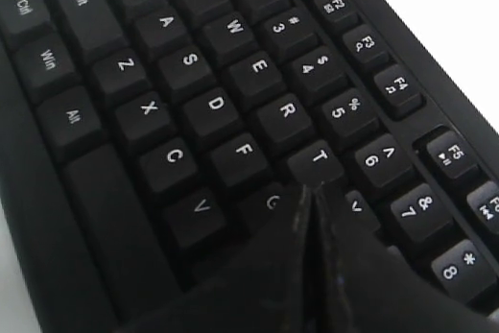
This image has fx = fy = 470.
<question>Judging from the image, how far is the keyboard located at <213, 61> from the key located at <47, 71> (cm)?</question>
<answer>5.4</answer>
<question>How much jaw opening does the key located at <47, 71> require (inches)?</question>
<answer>0.7</answer>
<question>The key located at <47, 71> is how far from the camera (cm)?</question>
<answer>15.8</answer>
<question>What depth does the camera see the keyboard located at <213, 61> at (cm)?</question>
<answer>16.2</answer>
